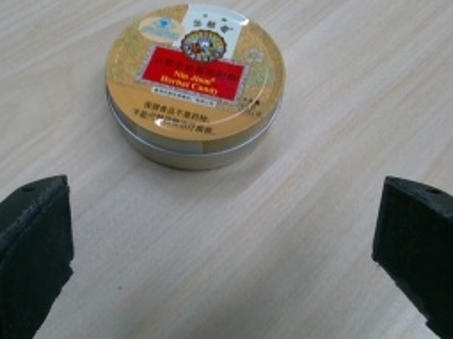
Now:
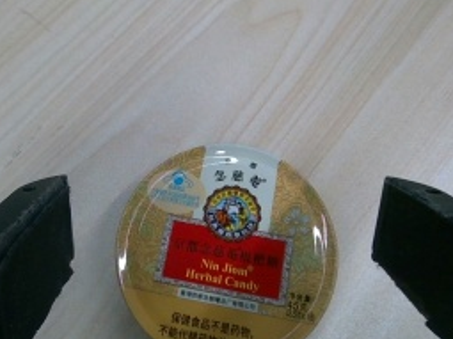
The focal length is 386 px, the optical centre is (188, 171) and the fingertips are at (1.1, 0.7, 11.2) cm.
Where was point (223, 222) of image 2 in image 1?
[195, 50]
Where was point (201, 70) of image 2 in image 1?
out of view
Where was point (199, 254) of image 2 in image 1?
[173, 68]
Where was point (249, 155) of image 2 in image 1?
[222, 12]
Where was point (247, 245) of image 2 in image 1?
[213, 66]
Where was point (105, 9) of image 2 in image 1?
out of view
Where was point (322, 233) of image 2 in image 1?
[274, 64]
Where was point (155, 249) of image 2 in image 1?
[139, 61]
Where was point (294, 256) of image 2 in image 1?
[249, 75]
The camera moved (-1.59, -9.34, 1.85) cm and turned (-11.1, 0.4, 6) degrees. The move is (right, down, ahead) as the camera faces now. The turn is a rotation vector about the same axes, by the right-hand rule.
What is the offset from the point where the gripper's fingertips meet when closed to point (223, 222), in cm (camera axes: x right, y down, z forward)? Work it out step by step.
Same point in image 1: (195, 50)
Lens distortion: small
Corrected for the turn = (195, 50) rotated by (11.1, -0.4, -6) degrees = (175, -38)
Parallax in y = -38 - 222 = -260 px
Pixels from centre = -38 - 171 = -209 px
Depth = (focal length * move down - pixels from centre * move ahead) / parallax = (386 * (-9.34) - (-209) * 1.85) / (-260) = (-3605.24 - (-386.65)) / (-260) = -3218.59 / (-260) = 12.4 cm
Right of the camera = (x - centre x) * depth / focal length = (223 - 188) * 12.4 / 386 = 1.1 cm
Down from the camera = (y - centre y) * depth / focal length = (222 - 171) * 12.4 / 386 = 1.6 cm
Offset = (right, down, depth) - fingertips = (1.1, 1.6, 12.4) - (1.1, 0.7, 11.2) = (0.0, 0.9, 1.2) cm
Would closing now pinch that exact spot? maybe
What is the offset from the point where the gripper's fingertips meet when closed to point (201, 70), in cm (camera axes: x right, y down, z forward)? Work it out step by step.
Same point in image 1: out of view, so can't triangulate
Depth ≈ 16.6 cm
Right of the camera = (x - centre x) * depth / focal length = (201 - 188) * 16.6 / 386 = 0.6 cm
Down from the camera = (y - centre y) * depth / focal length = (70 - 171) * 16.6 / 386 = -4.3 cm
Offset = (right, down, depth) - fingertips = (0.6, -4.3, 16.6) - (1.1, 0.7, 11.2) = (-0.5, -5.0, 5.4) cm
Would closing now pinch that exact spot? no
